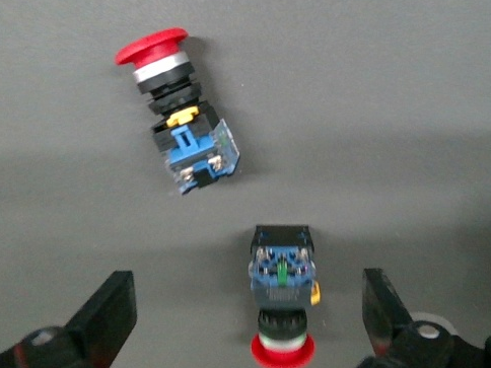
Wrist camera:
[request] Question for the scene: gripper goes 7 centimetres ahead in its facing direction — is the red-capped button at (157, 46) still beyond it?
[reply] No
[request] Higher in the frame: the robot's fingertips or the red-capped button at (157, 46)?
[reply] The red-capped button at (157, 46)
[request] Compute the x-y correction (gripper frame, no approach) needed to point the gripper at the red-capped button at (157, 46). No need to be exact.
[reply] 4 centimetres left, 11 centimetres up
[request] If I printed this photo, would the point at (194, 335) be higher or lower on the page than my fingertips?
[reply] Lower
